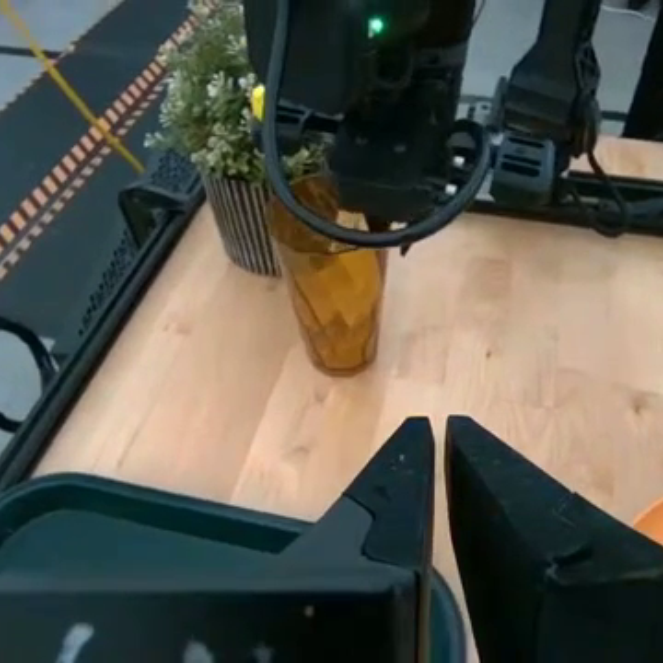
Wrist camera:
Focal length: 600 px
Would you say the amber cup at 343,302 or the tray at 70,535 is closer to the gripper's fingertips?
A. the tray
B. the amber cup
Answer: B
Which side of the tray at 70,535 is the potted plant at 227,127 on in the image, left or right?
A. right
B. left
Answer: A
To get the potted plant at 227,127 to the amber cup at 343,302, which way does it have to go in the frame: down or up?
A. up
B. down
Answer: B
